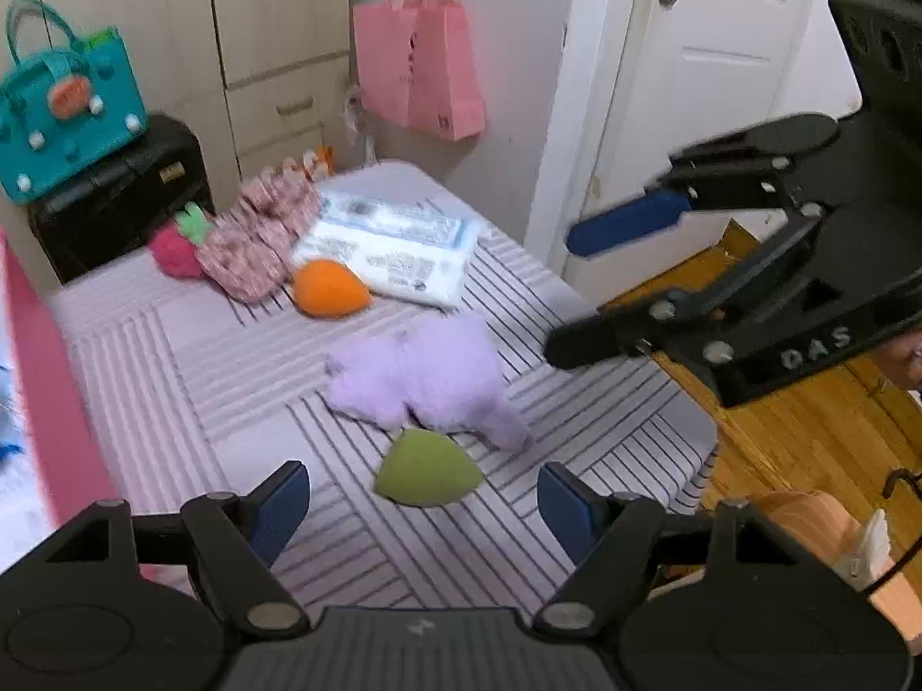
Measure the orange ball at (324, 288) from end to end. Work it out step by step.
Real span ≈ 5.0 cm
Edge pixels: (293, 288), (367, 288)
Span in the image = 367 − 293 = 74 px
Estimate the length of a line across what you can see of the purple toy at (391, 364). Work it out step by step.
Real span ≈ 10.4 cm
Edge pixels: (329, 354), (505, 385)
Span in the image = √((505 − 329)² + (385 − 354)²) = 179 px
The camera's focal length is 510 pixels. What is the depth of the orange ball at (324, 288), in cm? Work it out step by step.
Depth = focal length × real span ÷ span in the image = 510 × 5.0 ÷ 74 = 34.5 cm
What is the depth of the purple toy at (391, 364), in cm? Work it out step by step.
Depth = focal length × real span ÷ span in the image = 510 × 10.4 ÷ 179 = 29.6 cm
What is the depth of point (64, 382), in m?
0.26
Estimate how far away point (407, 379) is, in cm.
27.8
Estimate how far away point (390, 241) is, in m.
0.37
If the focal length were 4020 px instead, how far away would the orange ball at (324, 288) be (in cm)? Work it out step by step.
Depth = focal length × real span ÷ span in the image = 4020 × 5.0 ÷ 74 = 271.6 cm
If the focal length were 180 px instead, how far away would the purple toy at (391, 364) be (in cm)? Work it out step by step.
Depth = focal length × real span ÷ span in the image = 180 × 10.4 ÷ 179 = 10.5 cm
